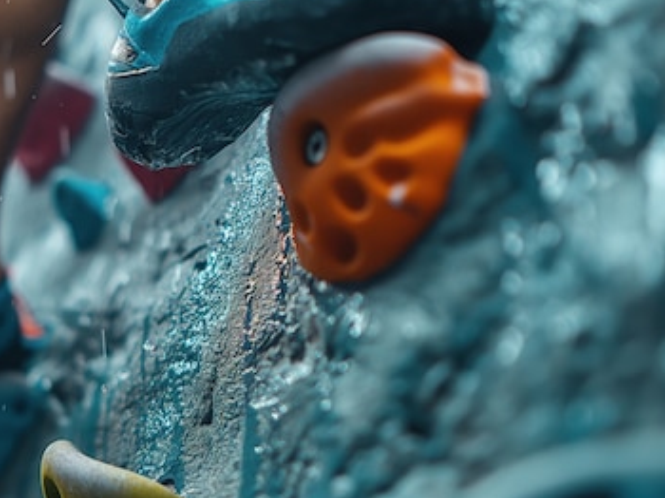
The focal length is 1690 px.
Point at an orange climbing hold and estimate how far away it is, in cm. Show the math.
Position in the image: (371, 149)
Edges: (310, 272), (426, 37)
Apparent span = √((426 - 310)² + (272 - 37)²) = 262 px
Real span ≈ 15.6 cm
Distance = focal length × real span / apparent span = 1690 × 15.6 / 262 = 100.6 cm
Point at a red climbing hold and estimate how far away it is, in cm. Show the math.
Position in the image: (54, 122)
Edges: (29, 179), (73, 73)
Apparent span = √((73 - 29)² + (179 - 73)²) = 115 px
Real span ≈ 12.8 cm
Distance = focal length × real span / apparent span = 1690 × 12.8 / 115 = 188.1 cm
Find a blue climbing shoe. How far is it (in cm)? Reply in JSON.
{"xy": [265, 35], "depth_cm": 104.6}
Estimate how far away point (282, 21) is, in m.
1.04
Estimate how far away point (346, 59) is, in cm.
102.0
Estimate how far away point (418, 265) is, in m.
1.00
